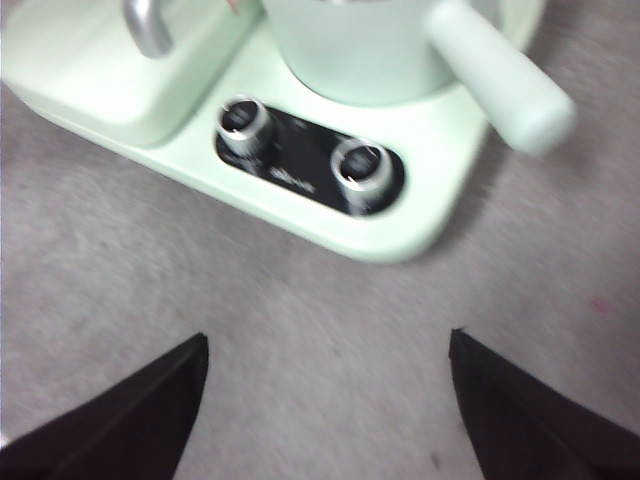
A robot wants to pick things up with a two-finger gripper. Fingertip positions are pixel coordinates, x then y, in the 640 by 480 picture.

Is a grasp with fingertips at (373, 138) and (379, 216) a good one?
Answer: Yes

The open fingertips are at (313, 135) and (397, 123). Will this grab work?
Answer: No

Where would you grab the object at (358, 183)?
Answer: [[320, 186], [408, 169]]

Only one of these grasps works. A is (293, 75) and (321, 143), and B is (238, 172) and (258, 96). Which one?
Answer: B

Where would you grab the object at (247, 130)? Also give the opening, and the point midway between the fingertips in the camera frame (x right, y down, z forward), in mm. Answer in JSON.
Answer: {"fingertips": [[211, 152], [287, 113]], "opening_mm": 56, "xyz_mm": [-52, -69, 296]}

